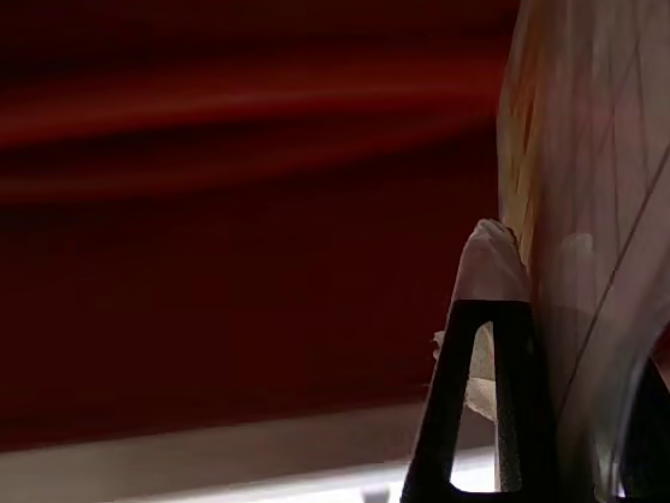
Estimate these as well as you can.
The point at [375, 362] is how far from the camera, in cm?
28.6 centimeters

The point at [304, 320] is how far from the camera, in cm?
29.6 centimeters

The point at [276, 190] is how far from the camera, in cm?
32.2 centimeters

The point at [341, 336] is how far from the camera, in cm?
29.2 centimeters

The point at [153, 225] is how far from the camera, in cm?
31.4 centimeters

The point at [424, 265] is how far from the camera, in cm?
30.6 centimeters

